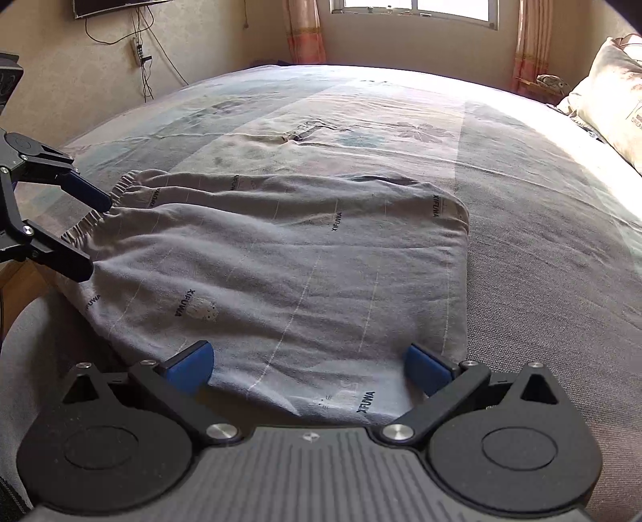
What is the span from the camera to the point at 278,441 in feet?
0.172

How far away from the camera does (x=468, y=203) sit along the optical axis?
249 millimetres

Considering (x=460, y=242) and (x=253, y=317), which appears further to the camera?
(x=460, y=242)

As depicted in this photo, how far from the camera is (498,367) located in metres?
0.132

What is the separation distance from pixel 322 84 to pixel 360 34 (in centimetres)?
192.6

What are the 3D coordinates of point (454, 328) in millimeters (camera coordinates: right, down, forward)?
(80, 30, 152)

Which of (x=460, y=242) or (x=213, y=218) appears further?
(x=213, y=218)

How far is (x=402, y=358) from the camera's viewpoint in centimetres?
14.5

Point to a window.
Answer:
[413,8]

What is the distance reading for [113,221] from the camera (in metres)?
0.221

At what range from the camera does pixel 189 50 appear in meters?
1.561

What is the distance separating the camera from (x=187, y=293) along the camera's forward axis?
0.565ft

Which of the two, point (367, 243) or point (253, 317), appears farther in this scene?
point (367, 243)

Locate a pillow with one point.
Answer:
(610, 92)

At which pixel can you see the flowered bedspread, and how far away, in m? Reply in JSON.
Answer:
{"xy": [541, 200], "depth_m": 0.252}

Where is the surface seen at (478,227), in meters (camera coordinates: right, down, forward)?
(0.142, -0.041, 0.222)

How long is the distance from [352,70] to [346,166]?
1099 millimetres

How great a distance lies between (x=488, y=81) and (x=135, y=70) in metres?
2.534

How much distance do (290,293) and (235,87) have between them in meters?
0.909

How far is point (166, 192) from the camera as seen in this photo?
0.251 m
